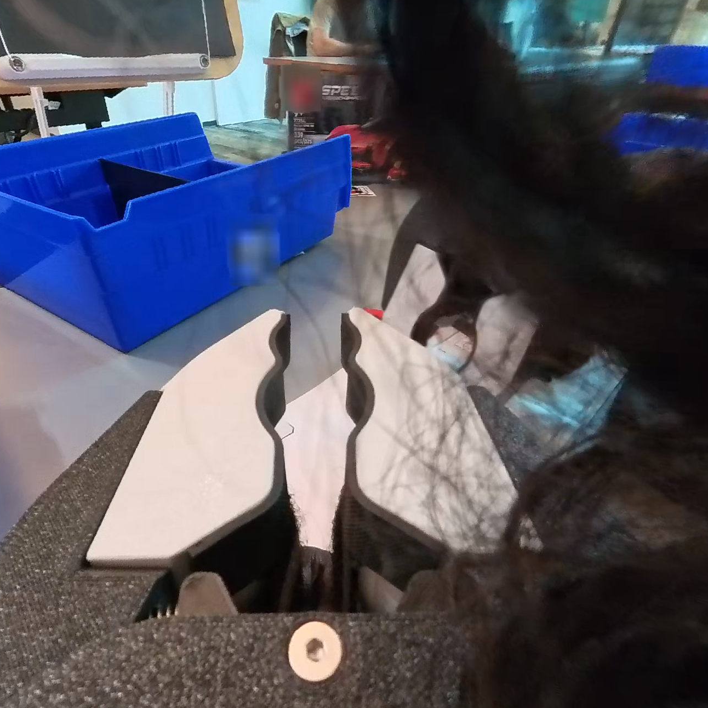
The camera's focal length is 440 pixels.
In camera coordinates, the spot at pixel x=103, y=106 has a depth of 144.0 cm.
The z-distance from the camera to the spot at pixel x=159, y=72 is 44.4 cm.
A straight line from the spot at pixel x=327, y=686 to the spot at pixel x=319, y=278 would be 37.8 cm long.
